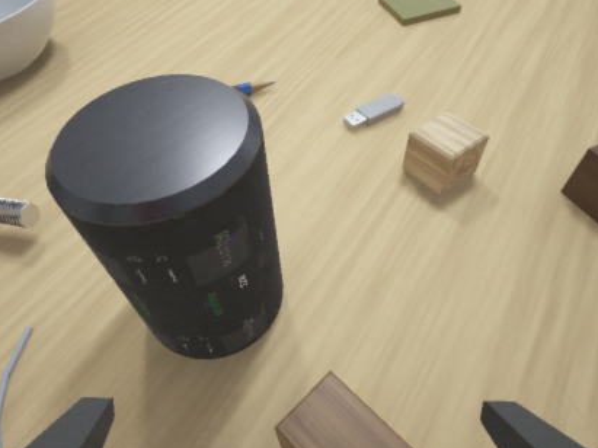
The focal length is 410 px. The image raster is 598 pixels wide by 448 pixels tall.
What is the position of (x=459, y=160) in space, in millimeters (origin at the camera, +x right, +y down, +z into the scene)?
(87, -35, 241)

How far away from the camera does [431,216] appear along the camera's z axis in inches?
9.75

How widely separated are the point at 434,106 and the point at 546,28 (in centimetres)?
14.3

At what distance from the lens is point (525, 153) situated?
0.276 m

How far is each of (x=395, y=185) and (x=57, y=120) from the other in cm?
27.5

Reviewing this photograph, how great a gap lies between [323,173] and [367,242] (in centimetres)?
6.0

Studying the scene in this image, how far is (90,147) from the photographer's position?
12.9 cm

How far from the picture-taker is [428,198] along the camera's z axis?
10.08 inches

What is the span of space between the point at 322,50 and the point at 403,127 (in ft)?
0.404

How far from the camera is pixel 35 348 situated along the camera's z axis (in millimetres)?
201

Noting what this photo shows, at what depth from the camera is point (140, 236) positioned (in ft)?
0.385

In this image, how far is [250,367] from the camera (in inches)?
7.61

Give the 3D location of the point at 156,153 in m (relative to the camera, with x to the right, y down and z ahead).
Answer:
(-0.045, -0.022, 0.125)

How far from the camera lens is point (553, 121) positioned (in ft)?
0.966
